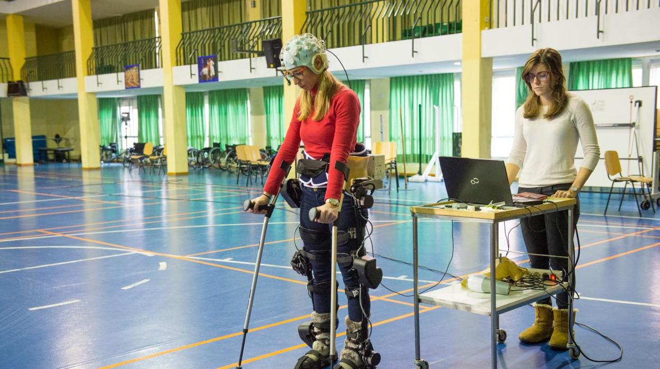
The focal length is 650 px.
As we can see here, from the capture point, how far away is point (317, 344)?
320 centimetres

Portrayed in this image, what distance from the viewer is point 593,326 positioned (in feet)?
12.5

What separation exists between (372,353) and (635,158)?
29.1 ft

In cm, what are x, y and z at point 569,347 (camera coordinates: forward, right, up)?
(330, 121, -82)

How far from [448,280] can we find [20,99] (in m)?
22.6

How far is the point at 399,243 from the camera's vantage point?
22.4 ft

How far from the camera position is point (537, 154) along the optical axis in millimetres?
3398

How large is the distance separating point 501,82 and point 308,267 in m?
13.0

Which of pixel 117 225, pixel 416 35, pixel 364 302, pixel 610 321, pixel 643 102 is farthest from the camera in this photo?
pixel 416 35

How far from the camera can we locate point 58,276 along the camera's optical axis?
5539 mm

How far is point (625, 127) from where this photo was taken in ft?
34.7

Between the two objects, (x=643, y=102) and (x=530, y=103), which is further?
(x=643, y=102)

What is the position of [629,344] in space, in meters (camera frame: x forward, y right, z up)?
(3.46, 1.59, -0.85)

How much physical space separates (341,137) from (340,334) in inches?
53.0

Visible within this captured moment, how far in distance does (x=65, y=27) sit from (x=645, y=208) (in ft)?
80.1

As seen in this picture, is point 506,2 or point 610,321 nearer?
point 610,321

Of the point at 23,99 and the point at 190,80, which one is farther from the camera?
the point at 23,99

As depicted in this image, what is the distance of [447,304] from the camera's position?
10.0 ft

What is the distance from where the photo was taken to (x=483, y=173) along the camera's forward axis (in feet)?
10.0

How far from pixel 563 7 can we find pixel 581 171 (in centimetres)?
857

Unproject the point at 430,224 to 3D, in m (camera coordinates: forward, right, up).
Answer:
(8.27, 1.28, -0.51)

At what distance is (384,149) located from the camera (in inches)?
532

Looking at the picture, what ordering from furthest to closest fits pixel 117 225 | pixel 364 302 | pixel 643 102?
pixel 643 102
pixel 117 225
pixel 364 302
